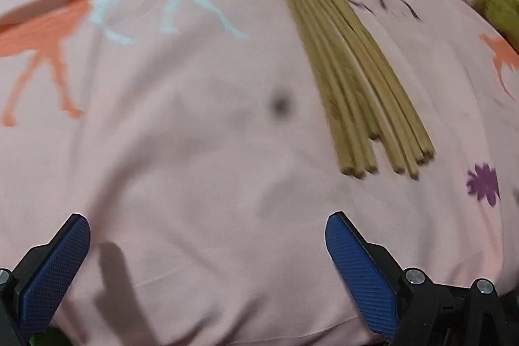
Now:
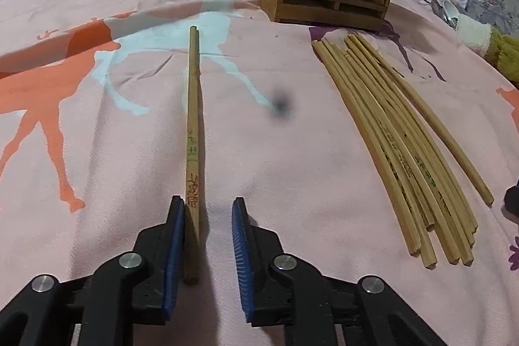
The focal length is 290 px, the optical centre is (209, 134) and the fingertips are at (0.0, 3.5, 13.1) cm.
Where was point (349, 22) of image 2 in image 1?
out of view
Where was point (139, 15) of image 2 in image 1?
out of view
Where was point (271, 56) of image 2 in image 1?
out of view
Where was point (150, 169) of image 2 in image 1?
[135, 84]
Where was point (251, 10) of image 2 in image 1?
out of view
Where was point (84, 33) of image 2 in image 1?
out of view
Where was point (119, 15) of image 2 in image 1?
out of view
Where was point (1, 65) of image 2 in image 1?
[10, 17]
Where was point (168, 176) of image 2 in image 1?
[150, 89]
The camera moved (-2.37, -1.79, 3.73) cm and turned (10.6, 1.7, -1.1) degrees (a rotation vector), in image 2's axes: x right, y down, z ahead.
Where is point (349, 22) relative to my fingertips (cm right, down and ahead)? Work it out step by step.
Same point in image 1: out of view, so can't triangulate
Estimated depth ≈ 27.9 cm
Right of the camera ≈ 15.6 cm
Down from the camera ≈ -12.5 cm
Offset = (right, down, depth) - fingertips = (15.6, -12.5, 27.9) - (0.0, 3.5, 13.1) = (15.6, -16.0, 14.8) cm
Would closing now pinch that exact spot? no
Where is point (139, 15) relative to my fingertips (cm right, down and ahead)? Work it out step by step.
Same point in image 1: out of view, so can't triangulate
Estimated depth ≈ 24.5 cm
Right of the camera ≈ -6.4 cm
Down from the camera ≈ -10.9 cm
Offset = (right, down, depth) - fingertips = (-6.4, -10.9, 24.5) - (0.0, 3.5, 13.1) = (-6.4, -14.4, 11.4) cm
Would closing now pinch that exact spot? no
